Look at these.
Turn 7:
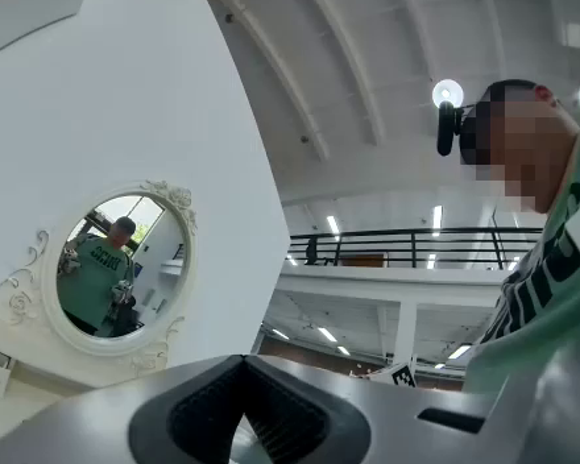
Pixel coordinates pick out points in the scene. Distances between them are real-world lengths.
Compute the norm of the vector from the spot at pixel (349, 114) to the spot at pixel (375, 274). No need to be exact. Approx. 3.4 m.
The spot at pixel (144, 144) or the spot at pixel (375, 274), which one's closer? The spot at pixel (144, 144).
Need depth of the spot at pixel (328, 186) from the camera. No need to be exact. Approx. 4.9 m.
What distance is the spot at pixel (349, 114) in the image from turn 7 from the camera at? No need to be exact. Approx. 4.1 m.
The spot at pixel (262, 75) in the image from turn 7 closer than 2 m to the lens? No.
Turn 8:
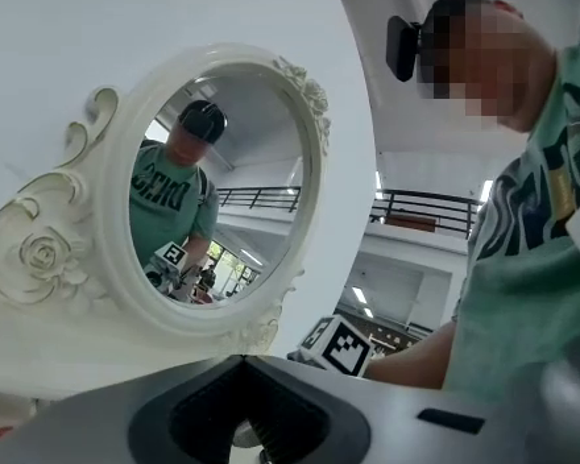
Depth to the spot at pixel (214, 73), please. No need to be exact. Approx. 0.3 m.
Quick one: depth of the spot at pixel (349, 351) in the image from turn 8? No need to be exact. Approx. 0.2 m.
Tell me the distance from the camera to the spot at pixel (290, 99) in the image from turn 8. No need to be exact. Approx. 0.5 m.
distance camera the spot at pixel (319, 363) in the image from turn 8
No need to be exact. Approx. 0.2 m.
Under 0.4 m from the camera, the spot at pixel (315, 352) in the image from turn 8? Yes.
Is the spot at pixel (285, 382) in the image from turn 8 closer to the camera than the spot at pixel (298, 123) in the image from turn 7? Yes.
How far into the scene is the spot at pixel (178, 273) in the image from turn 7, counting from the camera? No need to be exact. Approx. 0.7 m.
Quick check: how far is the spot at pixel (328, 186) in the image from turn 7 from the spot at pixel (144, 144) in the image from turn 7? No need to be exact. Approx. 4.6 m.
